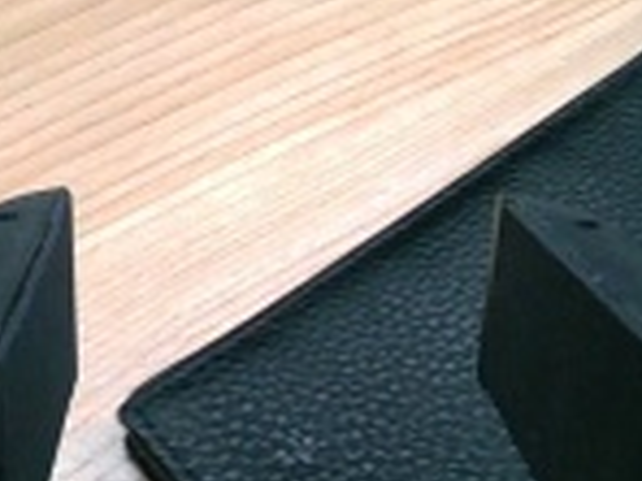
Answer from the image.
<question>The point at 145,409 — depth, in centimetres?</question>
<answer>About 14.6 centimetres from the camera.</answer>
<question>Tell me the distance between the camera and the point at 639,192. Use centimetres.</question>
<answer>It's 18.3 centimetres away.</answer>
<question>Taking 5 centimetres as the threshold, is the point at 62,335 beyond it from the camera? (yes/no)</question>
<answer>Yes</answer>
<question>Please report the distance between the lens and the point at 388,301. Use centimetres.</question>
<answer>16.5 centimetres or so.</answer>
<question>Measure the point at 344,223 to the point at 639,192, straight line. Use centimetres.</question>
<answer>Close to 5.4 centimetres.</answer>
